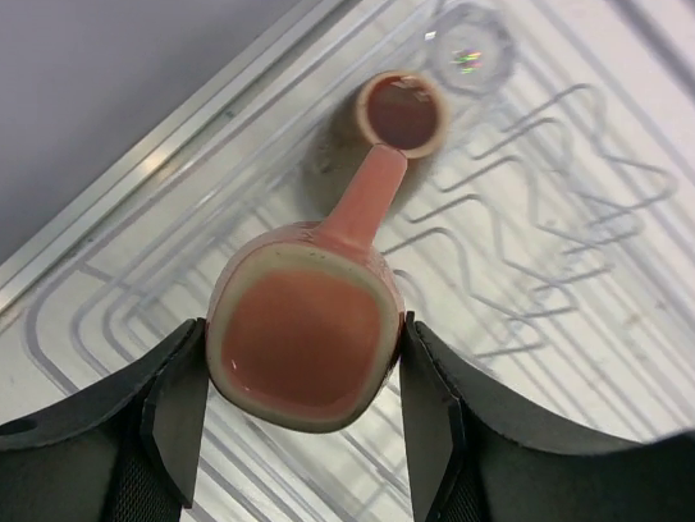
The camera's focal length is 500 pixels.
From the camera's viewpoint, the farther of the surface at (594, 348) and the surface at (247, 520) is the surface at (594, 348).
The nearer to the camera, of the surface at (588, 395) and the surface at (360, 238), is the surface at (360, 238).
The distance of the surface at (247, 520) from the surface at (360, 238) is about nine inches.
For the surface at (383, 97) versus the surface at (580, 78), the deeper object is the surface at (580, 78).
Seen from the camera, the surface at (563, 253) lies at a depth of fourteen inches.
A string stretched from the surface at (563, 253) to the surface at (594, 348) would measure three inches.
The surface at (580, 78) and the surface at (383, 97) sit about nine inches from each other.
